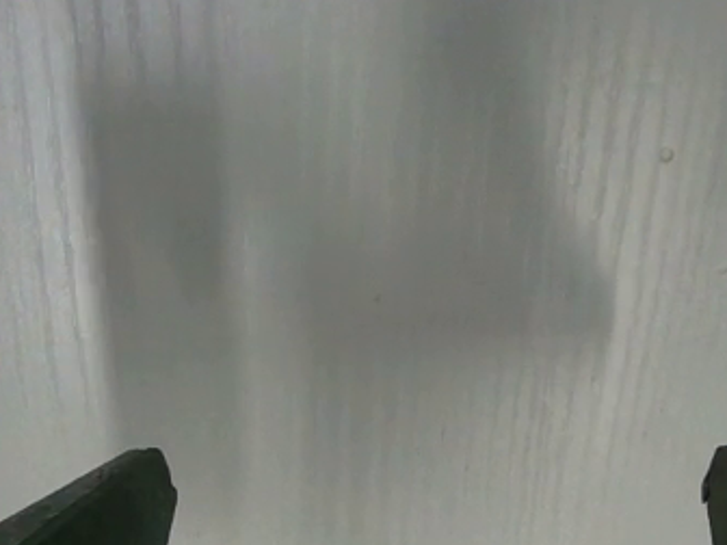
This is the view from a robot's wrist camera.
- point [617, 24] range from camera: 157 mm
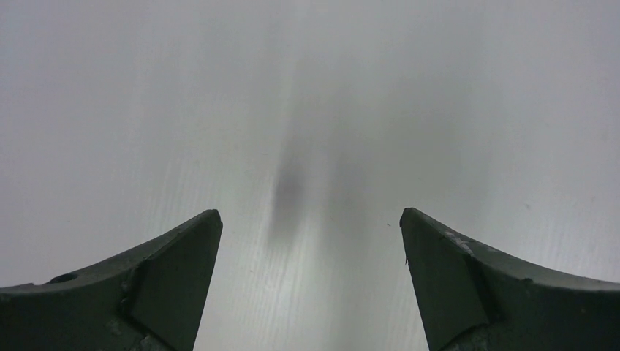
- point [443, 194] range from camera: 224 mm
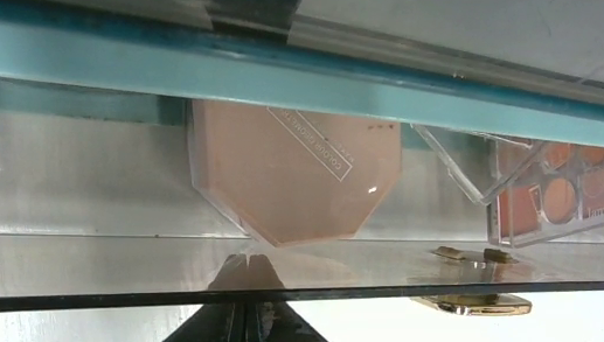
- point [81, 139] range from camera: 161 mm
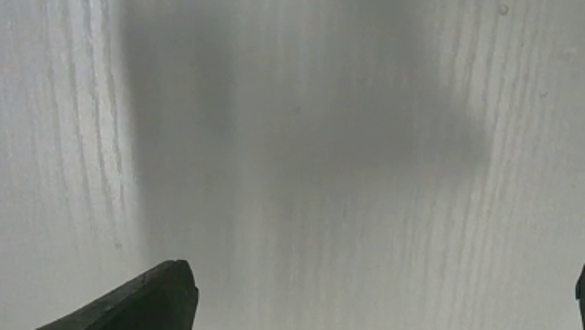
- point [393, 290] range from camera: 191 mm
